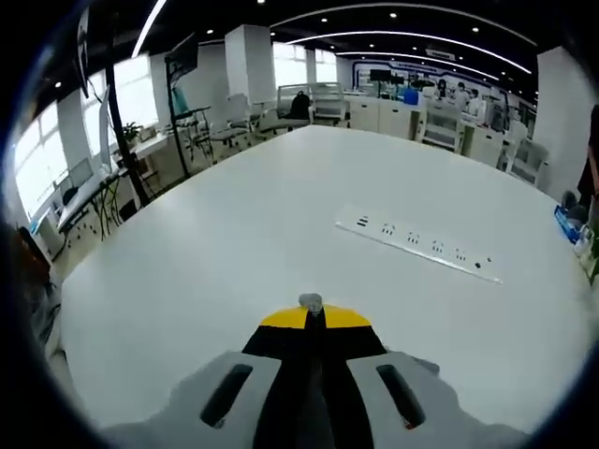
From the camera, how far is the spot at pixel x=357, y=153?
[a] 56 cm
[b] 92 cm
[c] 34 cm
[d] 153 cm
[a] 56 cm
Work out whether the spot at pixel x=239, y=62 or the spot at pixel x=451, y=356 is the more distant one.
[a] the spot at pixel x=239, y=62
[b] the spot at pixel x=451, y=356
[a] the spot at pixel x=239, y=62
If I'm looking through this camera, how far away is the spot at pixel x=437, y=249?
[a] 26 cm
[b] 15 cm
[a] 26 cm
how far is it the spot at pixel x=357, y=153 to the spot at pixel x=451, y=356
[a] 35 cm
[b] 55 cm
[b] 55 cm
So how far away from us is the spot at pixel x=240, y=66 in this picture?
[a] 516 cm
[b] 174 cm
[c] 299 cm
[c] 299 cm
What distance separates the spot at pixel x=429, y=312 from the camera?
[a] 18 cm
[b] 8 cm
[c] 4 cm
[a] 18 cm
